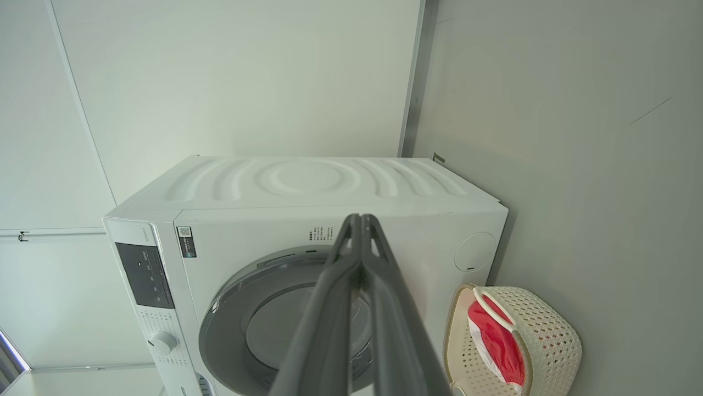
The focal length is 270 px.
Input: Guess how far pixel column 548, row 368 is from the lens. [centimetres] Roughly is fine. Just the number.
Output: 35
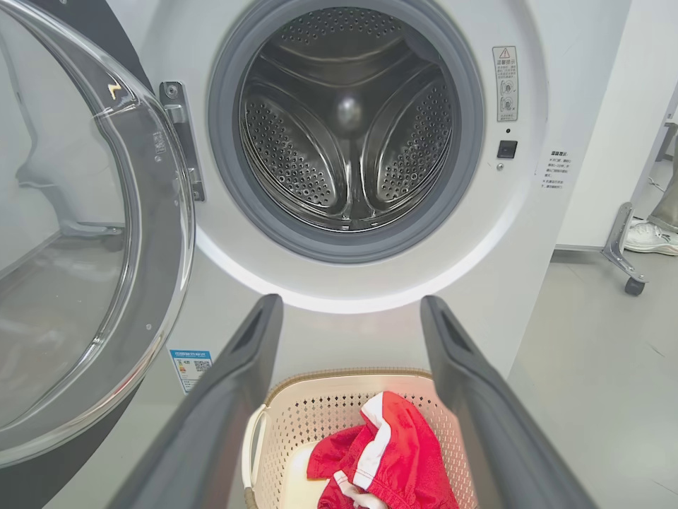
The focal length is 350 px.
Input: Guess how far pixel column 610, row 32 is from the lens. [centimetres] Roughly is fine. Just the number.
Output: 33
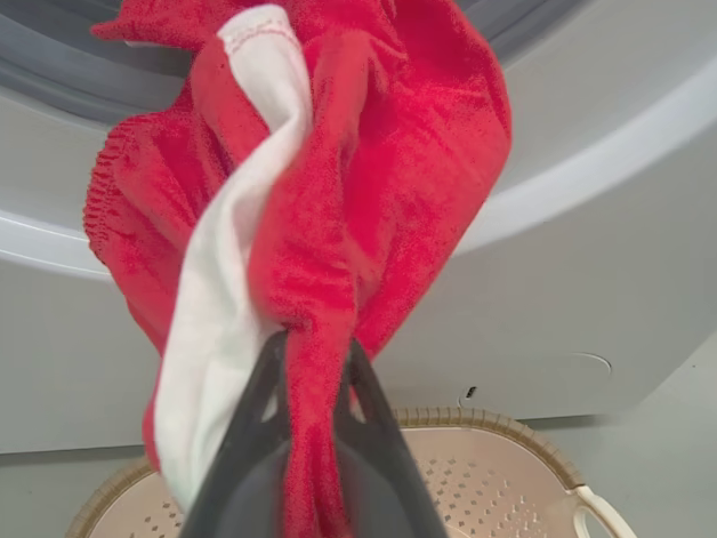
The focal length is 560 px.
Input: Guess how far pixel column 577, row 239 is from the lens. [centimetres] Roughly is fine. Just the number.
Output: 28
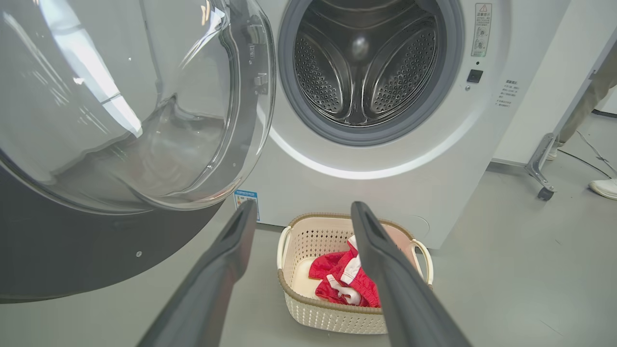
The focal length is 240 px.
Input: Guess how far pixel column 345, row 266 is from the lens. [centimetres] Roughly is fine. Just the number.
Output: 48
